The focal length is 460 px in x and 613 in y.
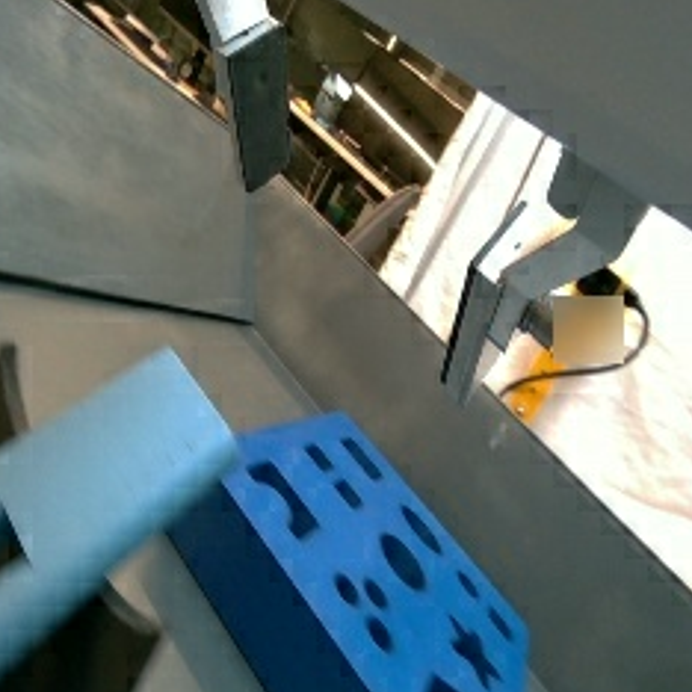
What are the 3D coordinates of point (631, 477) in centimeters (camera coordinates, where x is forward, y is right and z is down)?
(55.4, 33.9, 11.7)

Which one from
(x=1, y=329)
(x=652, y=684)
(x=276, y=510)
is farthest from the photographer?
(x=652, y=684)

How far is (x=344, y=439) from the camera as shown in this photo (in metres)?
0.44

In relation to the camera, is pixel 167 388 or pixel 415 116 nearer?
pixel 167 388

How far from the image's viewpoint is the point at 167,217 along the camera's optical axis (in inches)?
20.08

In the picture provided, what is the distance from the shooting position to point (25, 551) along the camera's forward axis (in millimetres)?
146

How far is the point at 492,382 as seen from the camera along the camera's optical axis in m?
0.61

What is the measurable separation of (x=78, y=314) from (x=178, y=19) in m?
3.70

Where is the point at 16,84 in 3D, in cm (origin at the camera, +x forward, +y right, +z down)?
(37.0, -27.3, -16.3)

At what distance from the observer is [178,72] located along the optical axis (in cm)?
299.1

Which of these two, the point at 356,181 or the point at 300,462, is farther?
the point at 356,181

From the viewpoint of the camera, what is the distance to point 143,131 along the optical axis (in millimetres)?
493

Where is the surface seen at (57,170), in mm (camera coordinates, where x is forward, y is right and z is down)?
(395, -254, -116)

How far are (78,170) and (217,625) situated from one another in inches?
13.08

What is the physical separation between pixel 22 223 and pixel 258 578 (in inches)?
11.49

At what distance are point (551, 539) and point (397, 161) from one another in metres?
3.47

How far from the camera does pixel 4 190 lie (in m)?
0.35

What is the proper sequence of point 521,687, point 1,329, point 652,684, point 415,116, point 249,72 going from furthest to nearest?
1. point 415,116
2. point 652,684
3. point 521,687
4. point 1,329
5. point 249,72

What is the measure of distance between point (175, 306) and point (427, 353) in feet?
0.98

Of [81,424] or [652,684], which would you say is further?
[652,684]

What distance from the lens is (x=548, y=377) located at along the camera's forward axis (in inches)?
22.02

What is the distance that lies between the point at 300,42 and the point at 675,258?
14.624 ft

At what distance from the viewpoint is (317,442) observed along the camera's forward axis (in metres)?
0.40
